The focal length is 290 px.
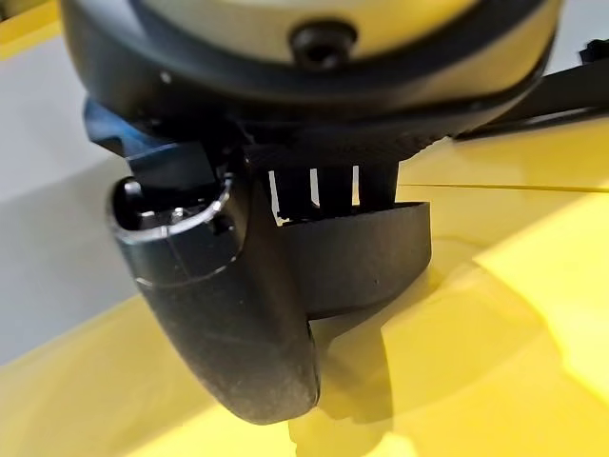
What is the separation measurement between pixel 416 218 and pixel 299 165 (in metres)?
0.045

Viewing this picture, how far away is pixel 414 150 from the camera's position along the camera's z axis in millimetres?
81

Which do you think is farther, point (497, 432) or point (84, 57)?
point (497, 432)

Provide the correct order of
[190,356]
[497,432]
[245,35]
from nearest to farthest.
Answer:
[245,35], [190,356], [497,432]

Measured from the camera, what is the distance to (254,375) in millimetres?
65

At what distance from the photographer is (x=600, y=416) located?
7.5 cm

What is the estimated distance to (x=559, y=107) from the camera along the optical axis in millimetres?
277

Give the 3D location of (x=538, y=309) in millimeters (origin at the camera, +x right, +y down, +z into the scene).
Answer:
(92, 29, 113)

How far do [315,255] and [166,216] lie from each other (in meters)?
0.038

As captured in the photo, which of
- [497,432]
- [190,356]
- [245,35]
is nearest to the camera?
[245,35]

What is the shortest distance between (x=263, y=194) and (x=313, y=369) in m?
0.048

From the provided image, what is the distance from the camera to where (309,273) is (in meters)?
0.077

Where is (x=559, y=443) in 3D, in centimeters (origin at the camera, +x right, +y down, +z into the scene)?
(6.8, 5.5, 7.5)

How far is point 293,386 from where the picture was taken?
0.229ft

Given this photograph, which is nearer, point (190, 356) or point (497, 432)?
point (190, 356)

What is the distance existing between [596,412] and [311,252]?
0.090 m

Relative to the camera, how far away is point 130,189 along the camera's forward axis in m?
0.056

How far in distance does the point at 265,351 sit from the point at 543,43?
0.258 ft

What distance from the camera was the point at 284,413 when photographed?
0.243 ft

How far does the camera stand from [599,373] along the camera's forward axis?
0.278 ft

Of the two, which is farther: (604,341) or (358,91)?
(604,341)

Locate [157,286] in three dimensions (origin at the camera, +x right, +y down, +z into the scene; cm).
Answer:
(-2.7, 0.9, 5.2)
